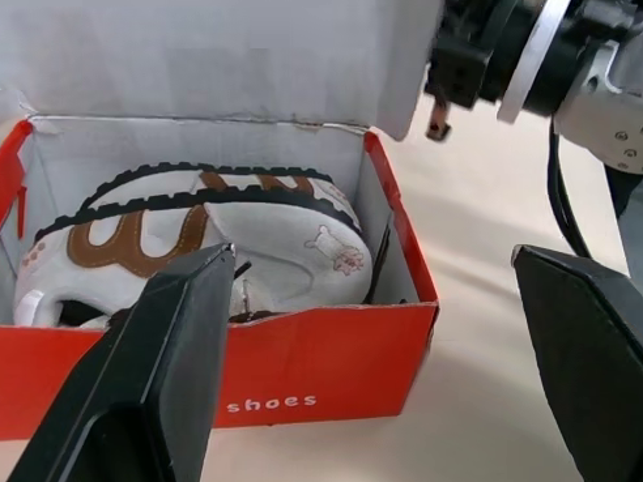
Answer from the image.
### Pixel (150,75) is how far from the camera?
10.8 inches.

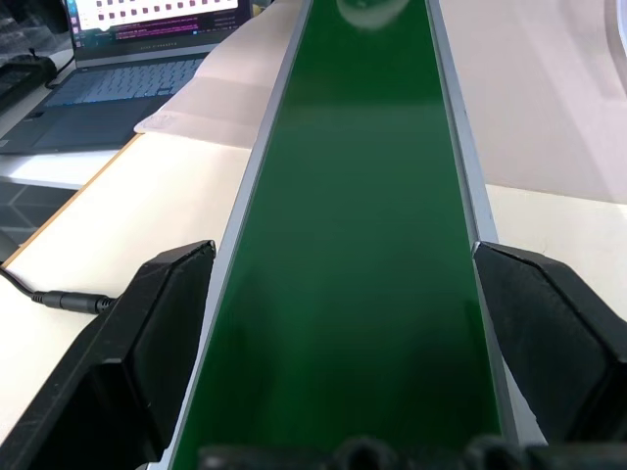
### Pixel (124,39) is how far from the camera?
21.3 inches.

